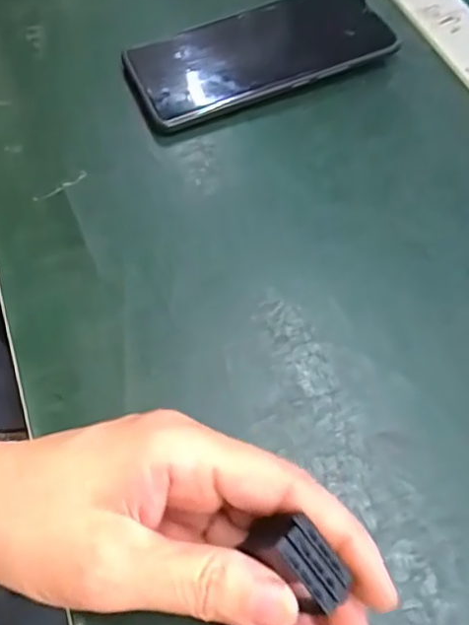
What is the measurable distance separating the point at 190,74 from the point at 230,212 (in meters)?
0.103

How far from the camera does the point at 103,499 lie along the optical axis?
0.599 ft

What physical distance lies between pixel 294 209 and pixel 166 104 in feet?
0.337

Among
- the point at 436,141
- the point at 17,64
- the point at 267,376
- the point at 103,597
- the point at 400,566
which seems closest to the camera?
the point at 103,597

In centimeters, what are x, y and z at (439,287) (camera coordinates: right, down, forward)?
(10.2, -1.3, 30.0)

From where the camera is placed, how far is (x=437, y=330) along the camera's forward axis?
0.290 meters

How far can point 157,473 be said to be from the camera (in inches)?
7.25

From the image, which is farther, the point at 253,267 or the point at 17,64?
the point at 17,64

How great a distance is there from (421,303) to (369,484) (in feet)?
0.308

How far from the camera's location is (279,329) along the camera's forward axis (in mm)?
287

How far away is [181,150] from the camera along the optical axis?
341 mm

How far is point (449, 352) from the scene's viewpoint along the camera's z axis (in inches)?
11.24

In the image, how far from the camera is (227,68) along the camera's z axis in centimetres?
36.0

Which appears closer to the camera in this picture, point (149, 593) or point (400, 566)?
point (149, 593)

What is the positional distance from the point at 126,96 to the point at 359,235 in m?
0.174

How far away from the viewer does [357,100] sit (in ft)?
1.165

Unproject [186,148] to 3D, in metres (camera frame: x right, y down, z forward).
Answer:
(-0.028, -0.097, 0.341)

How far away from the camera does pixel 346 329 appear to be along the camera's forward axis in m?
0.289

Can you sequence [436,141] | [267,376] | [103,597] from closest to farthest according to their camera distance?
[103,597] < [267,376] < [436,141]

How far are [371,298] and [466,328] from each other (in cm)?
4.6

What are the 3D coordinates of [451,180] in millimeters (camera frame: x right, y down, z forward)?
(120, -73, 332)

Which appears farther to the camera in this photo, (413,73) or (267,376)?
(413,73)

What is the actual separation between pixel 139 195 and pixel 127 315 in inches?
3.02
